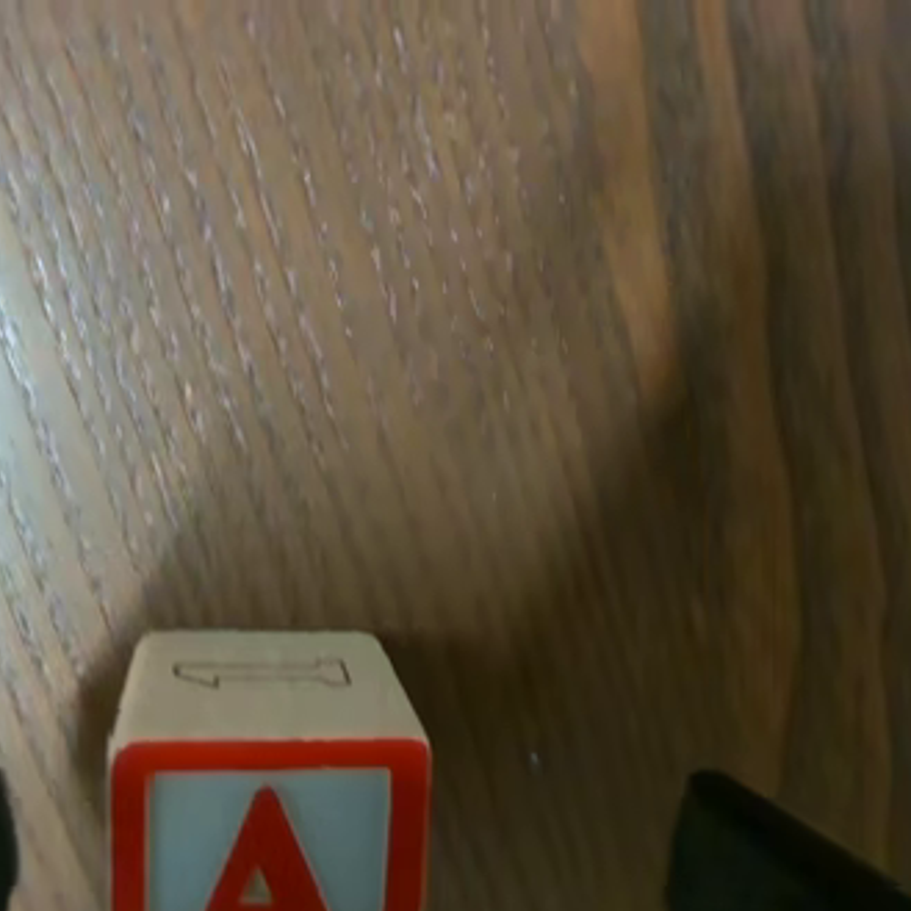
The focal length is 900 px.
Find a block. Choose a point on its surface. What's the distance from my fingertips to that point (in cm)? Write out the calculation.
Where the fingertips would meet: at (325, 818), depth ≈ 9.5 cm
Block: at (267, 735), depth ≈ 8.2 cm
Ahead = object depth − fingertip depth = 8.2 − 9.5 = -1.3 cm
Right of the fingertips ≈ -0.5 cm
Down from the fingertips ≈ -1.2 cm
Straight-line distance = √(ahead² + right² + down²) = √((-1.3)² + (-0.5)² + (-1.2)²) = 1.8 cm
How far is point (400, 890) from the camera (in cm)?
8.5
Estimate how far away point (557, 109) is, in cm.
10.3
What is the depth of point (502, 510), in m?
0.112
